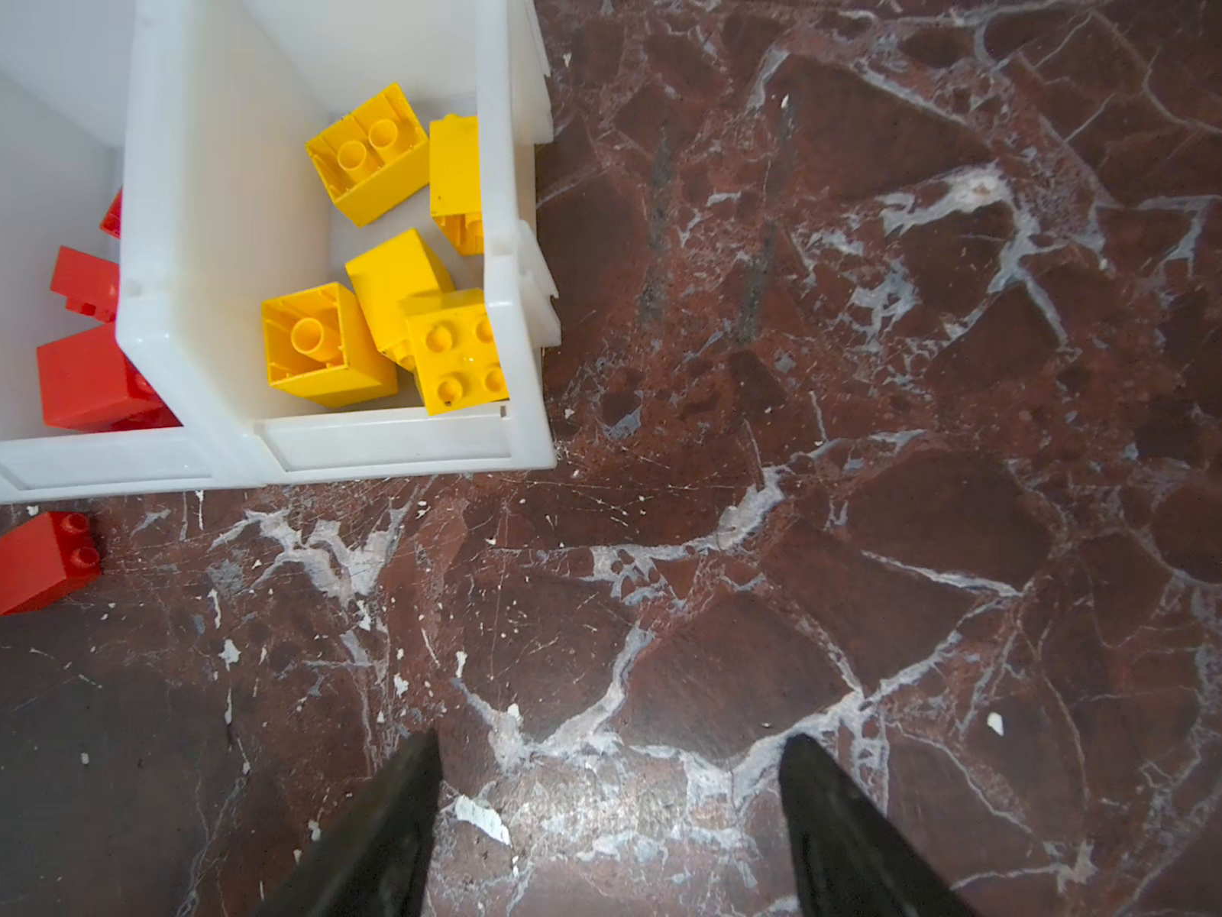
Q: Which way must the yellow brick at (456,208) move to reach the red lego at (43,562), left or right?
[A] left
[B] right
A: [A]
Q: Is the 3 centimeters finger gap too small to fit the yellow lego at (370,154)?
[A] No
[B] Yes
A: [B]
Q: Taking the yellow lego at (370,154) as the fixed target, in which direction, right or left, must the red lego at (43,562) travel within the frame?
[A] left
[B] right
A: [B]
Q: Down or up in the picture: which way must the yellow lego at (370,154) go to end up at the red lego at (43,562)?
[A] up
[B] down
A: [B]
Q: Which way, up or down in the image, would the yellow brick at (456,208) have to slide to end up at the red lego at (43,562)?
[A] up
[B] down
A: [B]
